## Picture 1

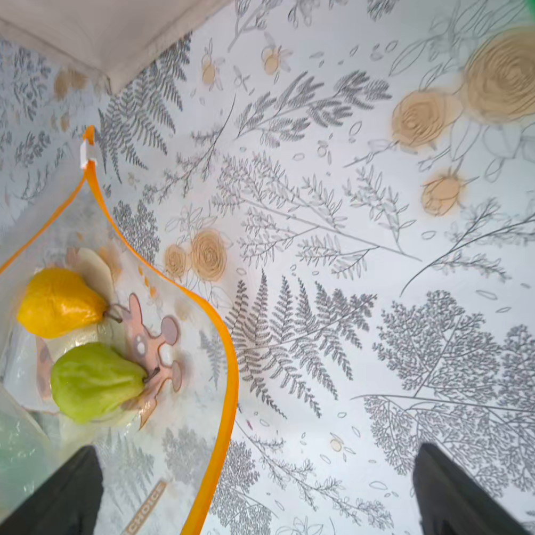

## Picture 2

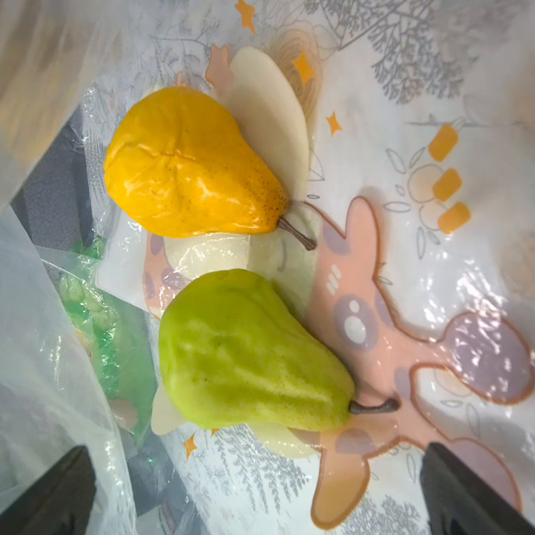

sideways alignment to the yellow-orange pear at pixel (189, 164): Left by 3 cm
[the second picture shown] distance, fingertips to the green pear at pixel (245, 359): 5 cm
